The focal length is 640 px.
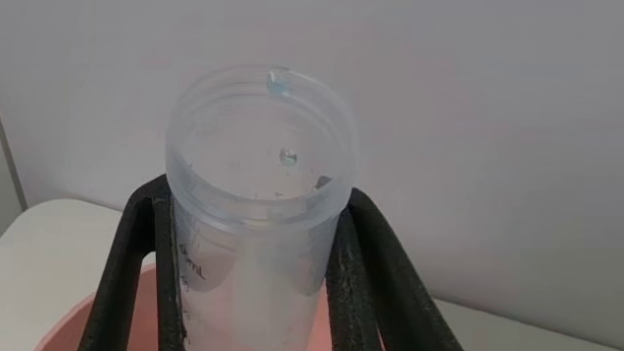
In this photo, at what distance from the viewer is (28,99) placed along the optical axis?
315 millimetres

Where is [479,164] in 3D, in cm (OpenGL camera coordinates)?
(6.7, 0.4, -27.9)

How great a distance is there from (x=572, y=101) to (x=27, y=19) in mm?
229

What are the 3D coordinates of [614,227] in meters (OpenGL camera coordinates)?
(0.121, -0.022, -0.285)

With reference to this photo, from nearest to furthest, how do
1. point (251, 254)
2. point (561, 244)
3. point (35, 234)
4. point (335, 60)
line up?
point (251, 254), point (335, 60), point (561, 244), point (35, 234)

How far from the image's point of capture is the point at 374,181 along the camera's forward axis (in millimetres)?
299

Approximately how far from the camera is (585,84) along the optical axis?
24.6cm

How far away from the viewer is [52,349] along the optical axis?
207mm

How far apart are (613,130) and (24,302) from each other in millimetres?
275

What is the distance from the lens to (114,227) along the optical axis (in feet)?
1.155

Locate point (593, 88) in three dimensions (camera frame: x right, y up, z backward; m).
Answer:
(0.097, 0.030, -0.246)

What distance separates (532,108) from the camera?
0.842 feet

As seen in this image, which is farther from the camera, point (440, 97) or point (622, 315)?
point (622, 315)

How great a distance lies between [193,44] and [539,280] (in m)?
0.192

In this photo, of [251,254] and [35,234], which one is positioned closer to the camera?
[251,254]

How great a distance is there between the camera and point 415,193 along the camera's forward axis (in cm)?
29.8

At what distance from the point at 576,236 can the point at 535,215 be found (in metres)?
0.019

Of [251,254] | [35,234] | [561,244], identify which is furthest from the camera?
[35,234]

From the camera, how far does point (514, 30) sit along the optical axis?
0.238 m

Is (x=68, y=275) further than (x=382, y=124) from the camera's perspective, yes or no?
Yes

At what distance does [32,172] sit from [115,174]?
59mm

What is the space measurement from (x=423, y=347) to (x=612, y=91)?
18.6 centimetres

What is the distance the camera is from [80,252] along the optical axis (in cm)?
33.7
